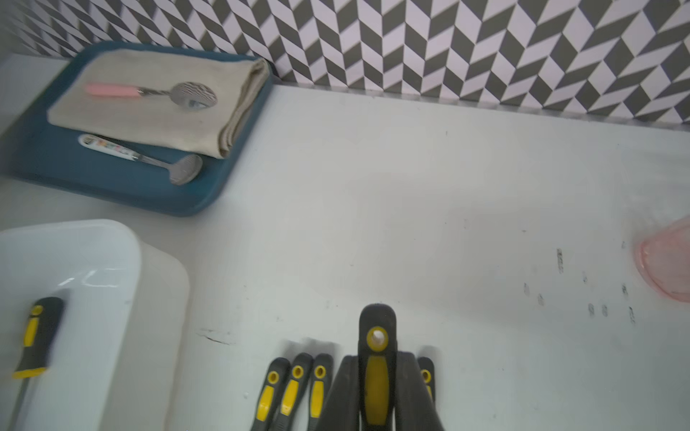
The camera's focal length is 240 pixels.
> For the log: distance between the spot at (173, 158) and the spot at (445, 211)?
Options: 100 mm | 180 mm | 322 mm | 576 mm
322 mm
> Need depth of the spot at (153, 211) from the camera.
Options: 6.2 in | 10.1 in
10.1 in
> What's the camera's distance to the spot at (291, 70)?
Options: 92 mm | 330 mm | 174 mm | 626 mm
330 mm
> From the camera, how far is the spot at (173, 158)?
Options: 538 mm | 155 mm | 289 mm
289 mm
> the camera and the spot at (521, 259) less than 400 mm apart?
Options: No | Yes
Yes
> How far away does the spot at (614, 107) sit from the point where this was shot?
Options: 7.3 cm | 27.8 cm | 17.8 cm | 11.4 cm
27.8 cm
